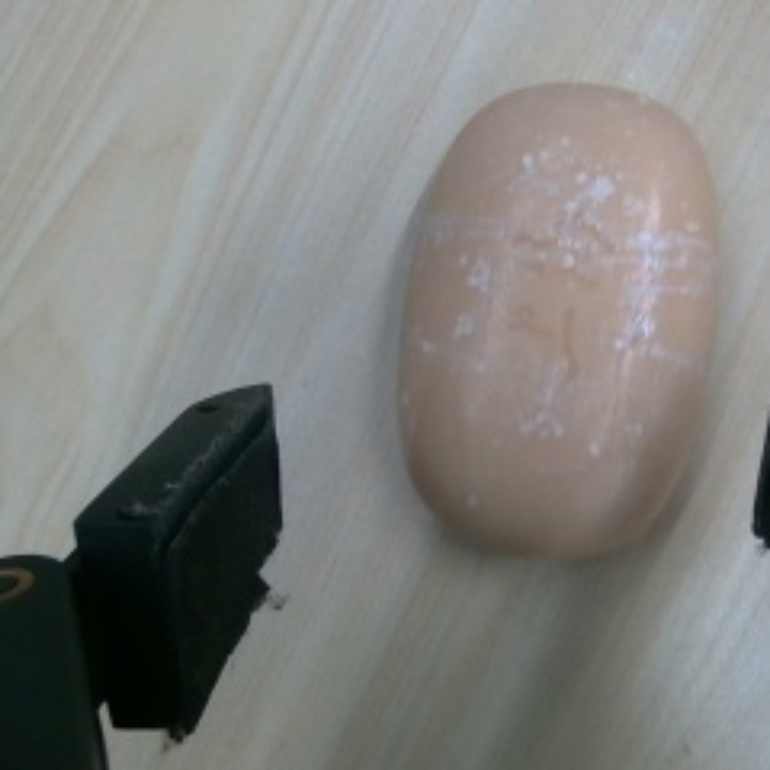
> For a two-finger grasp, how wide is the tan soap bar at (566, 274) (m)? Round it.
0.06 m
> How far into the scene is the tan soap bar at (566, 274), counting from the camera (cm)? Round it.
12 cm
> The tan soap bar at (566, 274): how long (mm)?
90 mm
